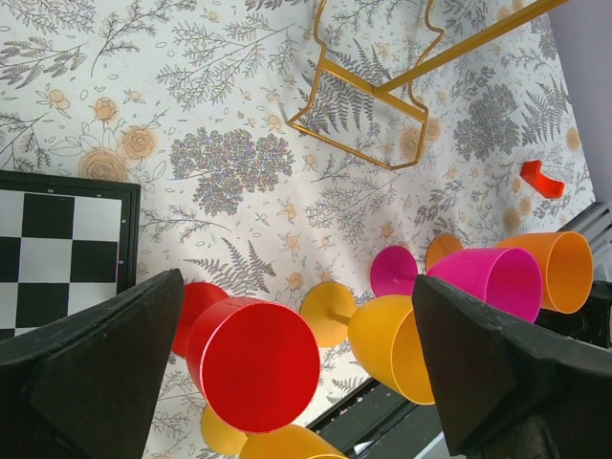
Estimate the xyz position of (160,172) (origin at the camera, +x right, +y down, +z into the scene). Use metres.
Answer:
(-0.139, -0.054, 0.389)

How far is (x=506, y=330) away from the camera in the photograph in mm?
90

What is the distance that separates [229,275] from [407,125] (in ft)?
0.982

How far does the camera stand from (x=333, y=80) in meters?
0.481

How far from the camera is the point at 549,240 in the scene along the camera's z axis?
0.411m

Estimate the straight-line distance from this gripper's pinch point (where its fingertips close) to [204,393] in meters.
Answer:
0.133

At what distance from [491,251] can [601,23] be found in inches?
20.77

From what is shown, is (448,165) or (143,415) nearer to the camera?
(143,415)

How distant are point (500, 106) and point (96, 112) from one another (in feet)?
1.804

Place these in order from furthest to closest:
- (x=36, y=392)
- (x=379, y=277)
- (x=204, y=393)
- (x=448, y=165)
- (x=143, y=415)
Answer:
(x=448, y=165) → (x=379, y=277) → (x=204, y=393) → (x=143, y=415) → (x=36, y=392)

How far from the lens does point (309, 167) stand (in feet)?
1.526

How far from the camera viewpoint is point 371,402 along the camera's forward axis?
0.501m

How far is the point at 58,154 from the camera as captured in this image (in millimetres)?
350

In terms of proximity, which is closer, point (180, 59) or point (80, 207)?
point (80, 207)

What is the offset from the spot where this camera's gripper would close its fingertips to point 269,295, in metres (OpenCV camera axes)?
(-0.036, 0.050, 0.291)

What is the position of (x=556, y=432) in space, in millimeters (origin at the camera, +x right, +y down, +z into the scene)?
(41, 34, 67)

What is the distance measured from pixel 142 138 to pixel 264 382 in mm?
250

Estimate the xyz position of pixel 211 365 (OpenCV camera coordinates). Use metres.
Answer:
(-0.057, 0.082, 0.245)

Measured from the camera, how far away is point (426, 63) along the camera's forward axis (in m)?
0.380

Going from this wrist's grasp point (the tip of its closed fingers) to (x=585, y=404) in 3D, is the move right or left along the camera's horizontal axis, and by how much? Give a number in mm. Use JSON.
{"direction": "right", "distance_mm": 45}

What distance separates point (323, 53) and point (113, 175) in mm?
237

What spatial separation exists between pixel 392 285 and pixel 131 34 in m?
0.391

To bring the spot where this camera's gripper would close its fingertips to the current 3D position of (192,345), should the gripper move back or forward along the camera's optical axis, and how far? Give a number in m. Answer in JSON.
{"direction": "forward", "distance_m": 0.107}

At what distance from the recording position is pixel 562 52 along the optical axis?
0.705 m

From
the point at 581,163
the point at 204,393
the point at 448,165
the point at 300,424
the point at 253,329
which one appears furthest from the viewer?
the point at 581,163

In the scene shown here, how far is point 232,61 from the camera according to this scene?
1.390 feet

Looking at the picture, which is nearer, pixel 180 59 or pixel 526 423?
pixel 526 423
